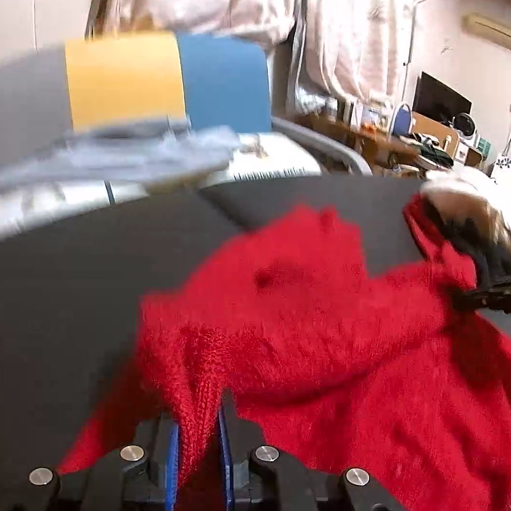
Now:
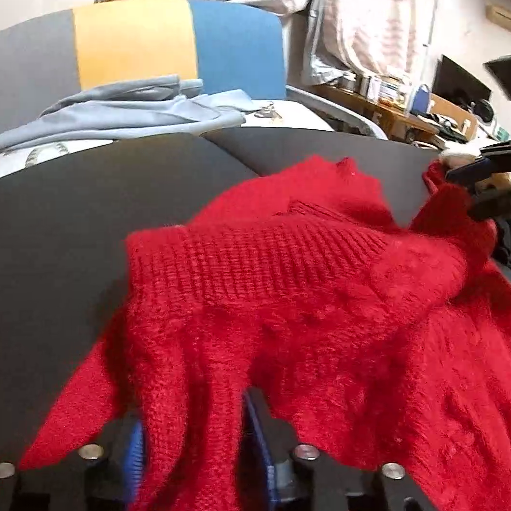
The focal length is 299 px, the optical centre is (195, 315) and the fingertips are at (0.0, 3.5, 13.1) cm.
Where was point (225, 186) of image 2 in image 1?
[215, 246]
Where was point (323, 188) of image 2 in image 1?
[306, 242]
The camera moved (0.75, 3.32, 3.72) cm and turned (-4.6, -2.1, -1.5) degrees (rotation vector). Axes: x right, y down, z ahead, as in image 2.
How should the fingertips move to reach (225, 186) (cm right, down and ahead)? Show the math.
Match in image 1: (215, 246)
Lens distortion: too large to triangulate
Depth ≈ 28.0 cm
Right of the camera ≈ 3.0 cm
Down from the camera ≈ -12.9 cm
From the fingertips = (right, down, depth) − fingertips = (3.0, -12.9, 28.0) − (0.0, 3.5, 13.1) = (3.0, -16.4, 14.9) cm
If I closed now, would that point be between the fingertips? no
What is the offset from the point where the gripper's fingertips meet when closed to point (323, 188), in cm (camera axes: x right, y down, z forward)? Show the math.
Match in image 1: (306, 242)
Lens distortion: too large to triangulate
Depth ≈ 24.9 cm
Right of the camera ≈ 12.2 cm
Down from the camera ≈ -12.1 cm
From the fingertips = (right, down, depth) − fingertips = (12.2, -12.1, 24.9) − (0.0, 3.5, 13.1) = (12.2, -15.6, 11.8) cm
If I closed now, would that point be between the fingertips? no
